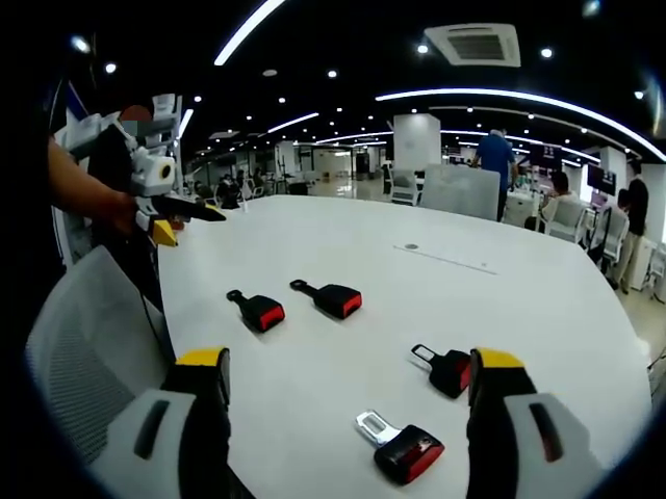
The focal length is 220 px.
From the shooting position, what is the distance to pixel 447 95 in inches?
131.62

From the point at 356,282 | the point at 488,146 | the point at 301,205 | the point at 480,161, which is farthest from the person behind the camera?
the point at 480,161

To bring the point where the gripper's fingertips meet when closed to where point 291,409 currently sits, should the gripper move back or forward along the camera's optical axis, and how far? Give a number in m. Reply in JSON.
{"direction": "forward", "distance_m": 0.064}

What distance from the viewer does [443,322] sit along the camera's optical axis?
307 millimetres

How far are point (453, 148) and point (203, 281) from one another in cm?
697.9

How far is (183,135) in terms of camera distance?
4.065 metres

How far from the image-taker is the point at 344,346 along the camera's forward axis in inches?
10.99

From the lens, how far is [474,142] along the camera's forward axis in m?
4.974

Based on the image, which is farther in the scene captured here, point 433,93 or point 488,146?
point 433,93

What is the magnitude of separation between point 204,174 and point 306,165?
3.180 meters

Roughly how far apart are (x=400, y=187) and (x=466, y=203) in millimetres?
2181

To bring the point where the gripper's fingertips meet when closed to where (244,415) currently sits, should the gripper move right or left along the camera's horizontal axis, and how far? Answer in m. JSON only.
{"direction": "left", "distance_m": 0.109}

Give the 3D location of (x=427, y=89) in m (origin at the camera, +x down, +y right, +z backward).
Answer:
(-3.215, 1.654, -3.137)

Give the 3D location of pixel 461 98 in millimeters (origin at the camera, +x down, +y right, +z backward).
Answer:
(-3386, 2571, -3304)

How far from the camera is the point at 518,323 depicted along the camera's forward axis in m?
0.271

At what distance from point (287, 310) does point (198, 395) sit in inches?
11.96

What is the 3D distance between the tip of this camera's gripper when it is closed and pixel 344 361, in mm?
148

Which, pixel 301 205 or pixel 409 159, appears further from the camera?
pixel 409 159

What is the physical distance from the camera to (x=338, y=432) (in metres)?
0.164

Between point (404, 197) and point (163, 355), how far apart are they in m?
3.185

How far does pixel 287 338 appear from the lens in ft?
0.970

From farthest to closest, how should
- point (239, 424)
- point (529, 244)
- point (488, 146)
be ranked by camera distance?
point (488, 146) → point (529, 244) → point (239, 424)

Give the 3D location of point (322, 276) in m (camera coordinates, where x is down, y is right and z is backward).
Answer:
(0.043, -0.042, -0.469)

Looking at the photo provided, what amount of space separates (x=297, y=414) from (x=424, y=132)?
5.580 m

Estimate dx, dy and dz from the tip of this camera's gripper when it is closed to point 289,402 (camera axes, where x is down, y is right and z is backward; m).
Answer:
(0.099, -0.061, -0.072)

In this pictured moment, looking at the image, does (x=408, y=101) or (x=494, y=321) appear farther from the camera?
(x=408, y=101)

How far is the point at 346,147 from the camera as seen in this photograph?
5.871 metres
